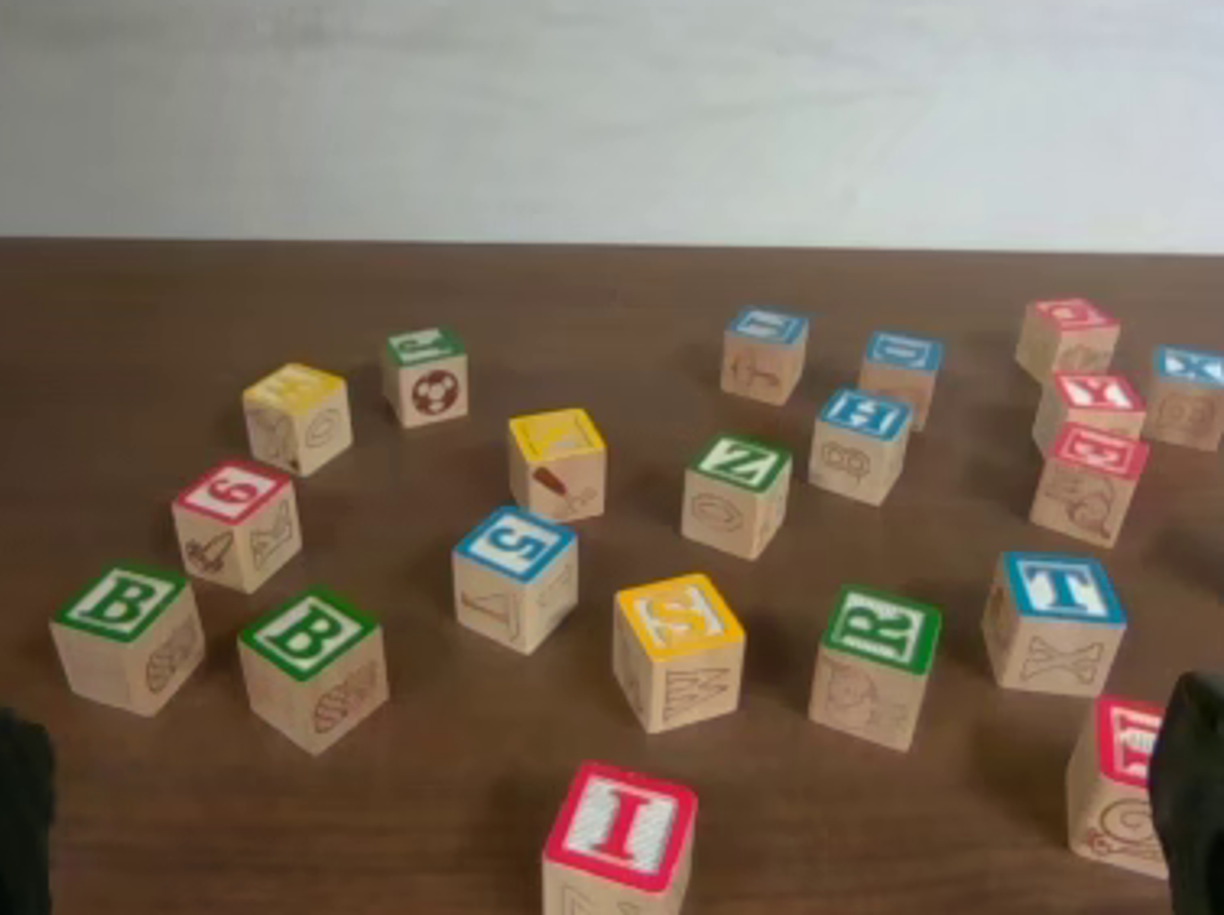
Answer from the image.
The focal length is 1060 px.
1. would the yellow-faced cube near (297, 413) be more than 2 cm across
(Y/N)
Y
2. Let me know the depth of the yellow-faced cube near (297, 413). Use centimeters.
41.4 cm
